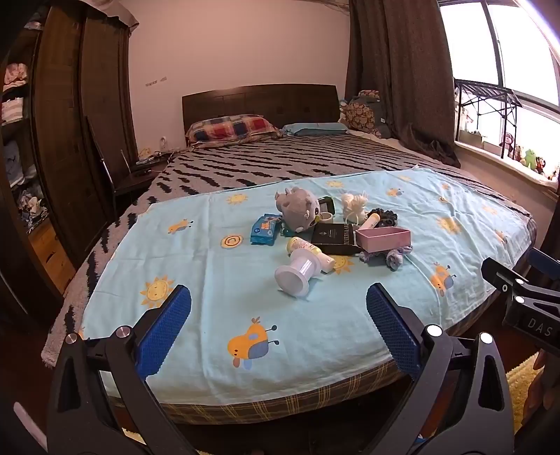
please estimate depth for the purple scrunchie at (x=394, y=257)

28.7 cm

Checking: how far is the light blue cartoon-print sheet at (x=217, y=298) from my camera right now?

27.7 cm

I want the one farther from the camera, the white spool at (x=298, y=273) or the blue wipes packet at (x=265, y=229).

The blue wipes packet

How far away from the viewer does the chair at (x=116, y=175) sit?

120.6 cm

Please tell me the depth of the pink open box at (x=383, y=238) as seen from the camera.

29.8 cm

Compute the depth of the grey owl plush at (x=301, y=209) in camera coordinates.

37.6 cm

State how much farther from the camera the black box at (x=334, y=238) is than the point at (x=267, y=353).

14.7 cm

